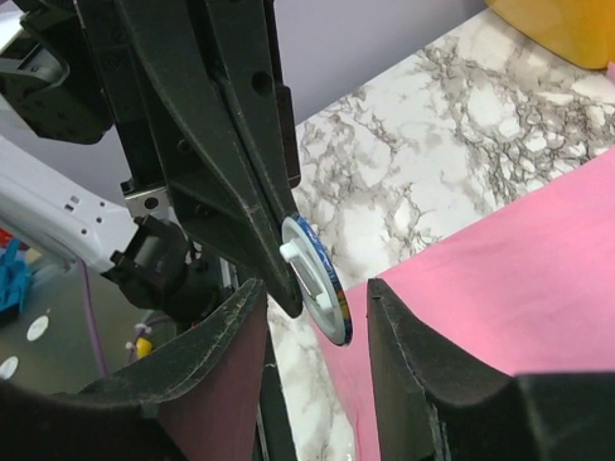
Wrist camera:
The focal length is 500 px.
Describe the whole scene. A black gripper reaches down from the upper left and holds a small round white object with a colourful edge, while a person's two hands are close beside it. Below is a white marble-patterned surface partly covered by pink fabric, with something yellow at the upper right corner. Some blurry clutter can be seen at the lower left.
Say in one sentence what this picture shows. Two hands are next to a small round item held in a black gripper, above a marble-patterned surface with pink fabric on it.
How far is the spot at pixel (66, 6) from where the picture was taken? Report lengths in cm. 23.7 cm
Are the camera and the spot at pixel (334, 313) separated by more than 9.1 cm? yes
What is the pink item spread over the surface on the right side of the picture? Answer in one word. Cloth
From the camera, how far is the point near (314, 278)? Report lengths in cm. 14.7 cm
